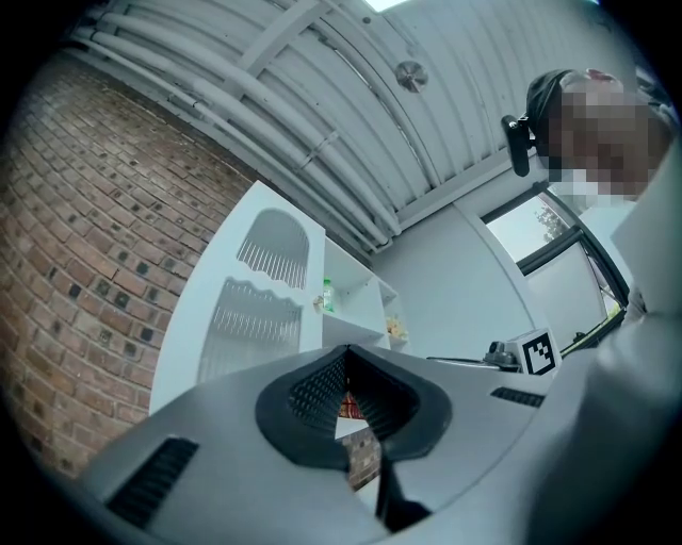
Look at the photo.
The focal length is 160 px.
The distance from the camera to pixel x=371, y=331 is 0.619 m.
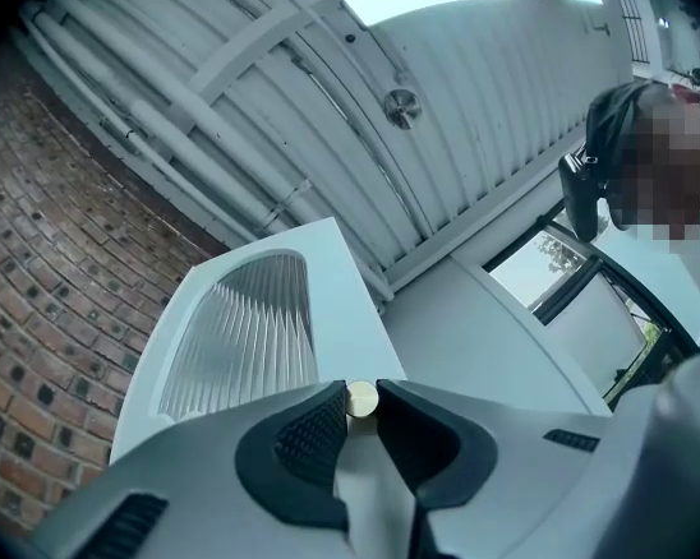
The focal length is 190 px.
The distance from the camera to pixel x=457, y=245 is 1.523 m.
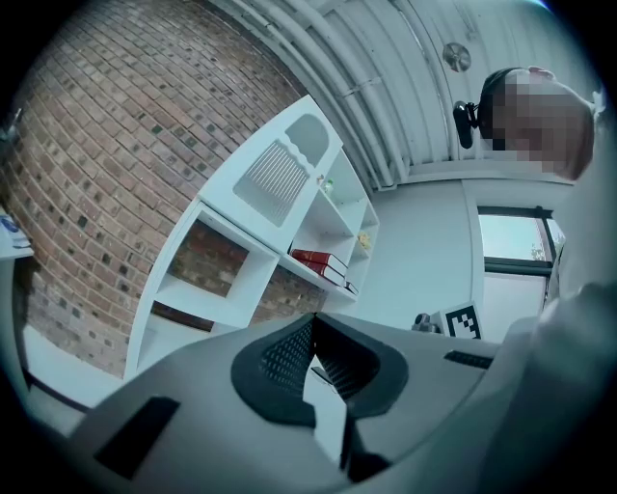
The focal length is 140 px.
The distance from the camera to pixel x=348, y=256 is 0.790 m.
